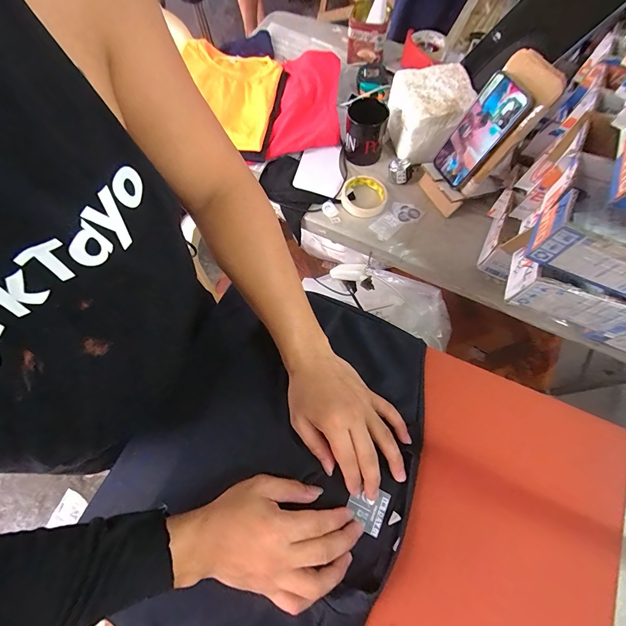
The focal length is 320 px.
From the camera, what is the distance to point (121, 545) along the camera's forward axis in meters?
0.267

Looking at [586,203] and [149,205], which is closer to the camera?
[149,205]

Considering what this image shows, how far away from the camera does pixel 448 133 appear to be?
0.618 meters

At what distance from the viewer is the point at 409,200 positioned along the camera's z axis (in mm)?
670

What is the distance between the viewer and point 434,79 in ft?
2.048

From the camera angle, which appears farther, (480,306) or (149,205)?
(480,306)

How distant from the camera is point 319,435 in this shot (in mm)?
343

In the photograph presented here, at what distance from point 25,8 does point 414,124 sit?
2.031ft

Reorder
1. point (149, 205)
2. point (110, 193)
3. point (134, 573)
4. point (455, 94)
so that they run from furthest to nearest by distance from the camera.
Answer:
point (455, 94) > point (134, 573) > point (149, 205) > point (110, 193)

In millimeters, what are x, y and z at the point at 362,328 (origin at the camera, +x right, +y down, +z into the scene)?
(65, 20, 423)

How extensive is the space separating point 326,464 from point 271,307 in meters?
0.177

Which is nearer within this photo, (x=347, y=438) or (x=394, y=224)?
(x=347, y=438)

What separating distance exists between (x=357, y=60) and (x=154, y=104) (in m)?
0.796

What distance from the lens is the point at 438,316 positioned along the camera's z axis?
3.216ft

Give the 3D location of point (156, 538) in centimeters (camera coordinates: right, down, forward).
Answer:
(-13.5, 19.4, 27.9)

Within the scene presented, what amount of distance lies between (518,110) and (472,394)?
17.01 inches

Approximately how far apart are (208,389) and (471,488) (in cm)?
32.2

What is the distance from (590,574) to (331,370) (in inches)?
12.66

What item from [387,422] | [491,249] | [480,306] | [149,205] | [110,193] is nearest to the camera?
[110,193]

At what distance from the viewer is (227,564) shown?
292 millimetres

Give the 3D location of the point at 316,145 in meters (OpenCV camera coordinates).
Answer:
(0.007, -0.371, 0.715)

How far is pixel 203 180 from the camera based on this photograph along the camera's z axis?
0.984 ft

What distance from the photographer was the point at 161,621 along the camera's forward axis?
0.310 m
